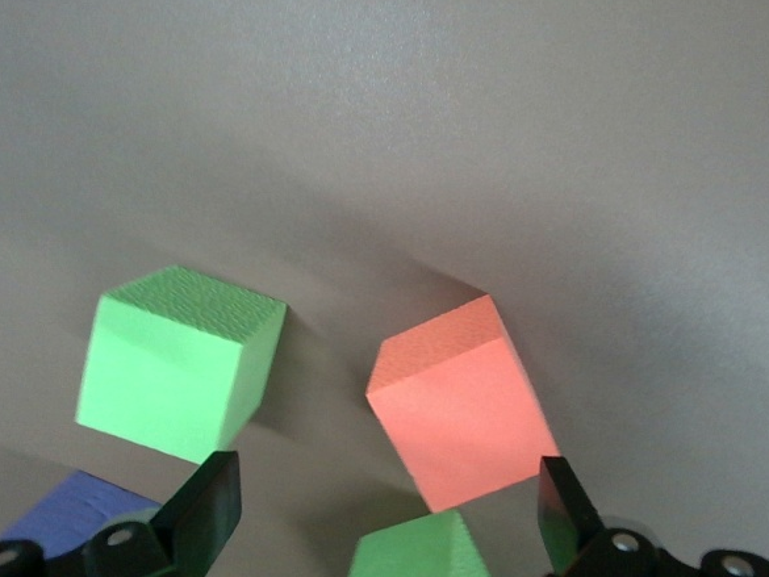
three-part fingertip move to the orange block at (451, 394)	22mm right / 18mm up / 35mm forward.
the green block at (183, 345) offset from the jaw tips along pointing direction	33mm.
the green block at (183, 345) horizontal offset from tool tip	81mm left.
the green block at (183, 345) above/below tool axis (wrist cam)	38mm up.
